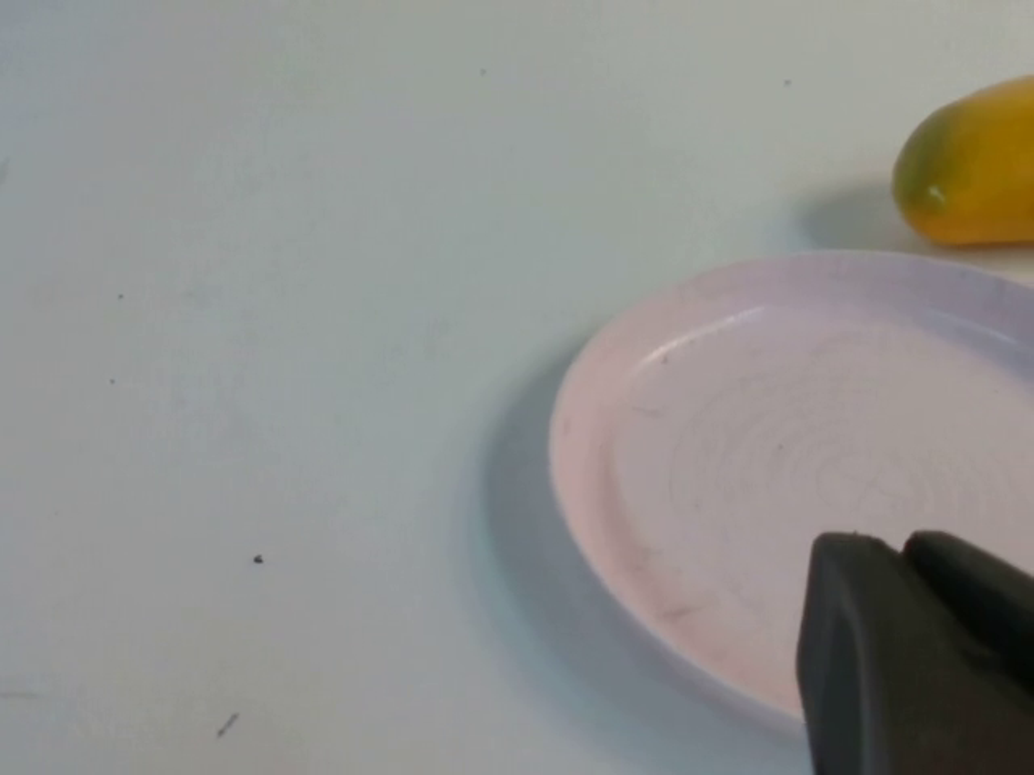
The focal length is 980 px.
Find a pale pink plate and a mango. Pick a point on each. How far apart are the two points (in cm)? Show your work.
Pale pink plate: pixel (781, 402), depth ≈ 31.1 cm
Mango: pixel (963, 170), depth ≈ 34.0 cm
Difference across the image ≈ 10.6 cm
Depth difference = 34.0 - 31.1 = 2.9 cm
Straight-line distance = sqrt(difference across the image^2 + depth difference^2) = sqrt(10.6^2 + 2.9^2) = 11.0 cm
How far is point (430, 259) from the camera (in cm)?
38.5
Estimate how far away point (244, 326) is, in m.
0.356
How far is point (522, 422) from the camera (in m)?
0.314
